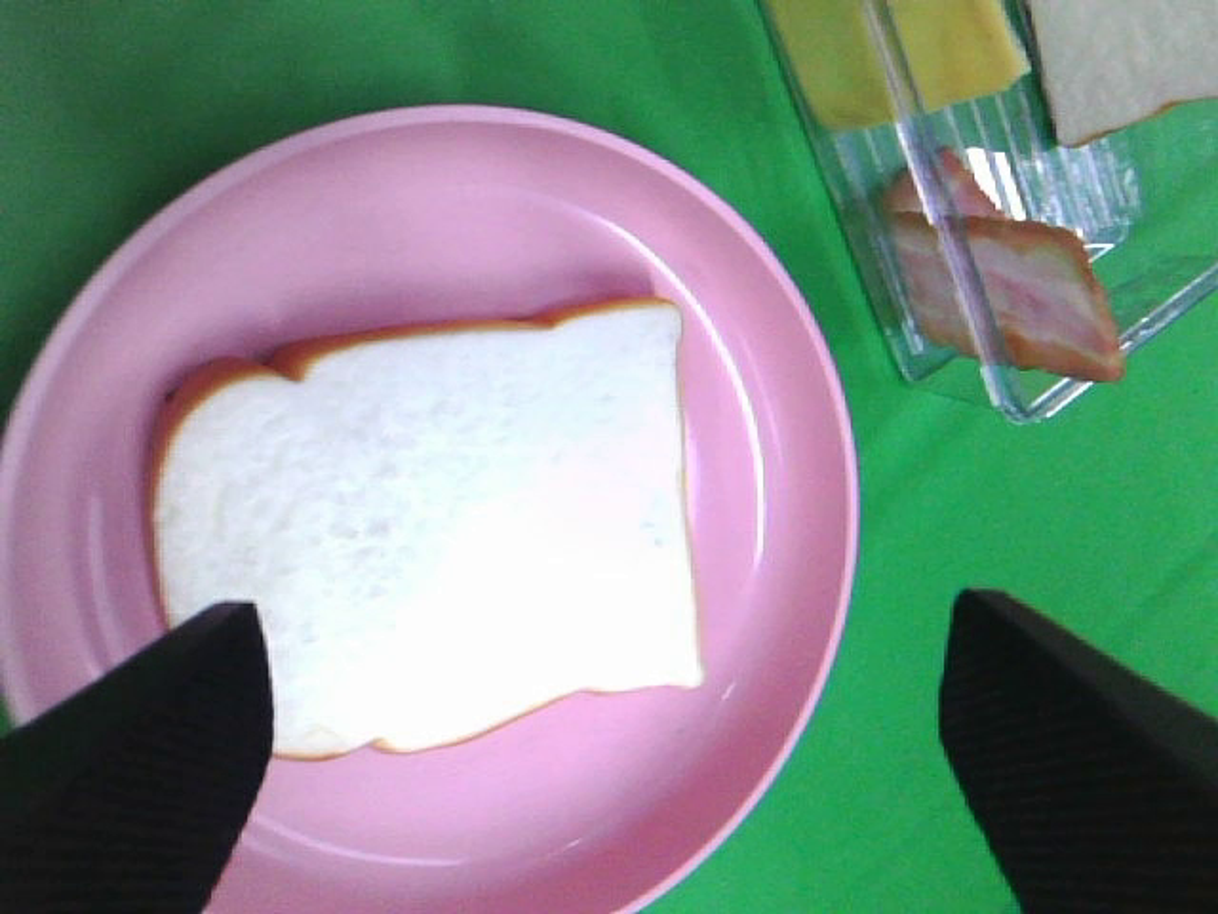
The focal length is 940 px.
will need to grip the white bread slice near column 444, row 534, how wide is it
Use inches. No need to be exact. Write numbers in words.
five inches

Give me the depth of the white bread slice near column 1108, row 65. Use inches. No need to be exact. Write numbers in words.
twelve inches

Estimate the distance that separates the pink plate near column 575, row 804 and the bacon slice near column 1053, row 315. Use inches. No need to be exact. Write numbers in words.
seven inches

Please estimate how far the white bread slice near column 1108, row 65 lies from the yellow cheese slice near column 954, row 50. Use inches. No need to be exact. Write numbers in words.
four inches

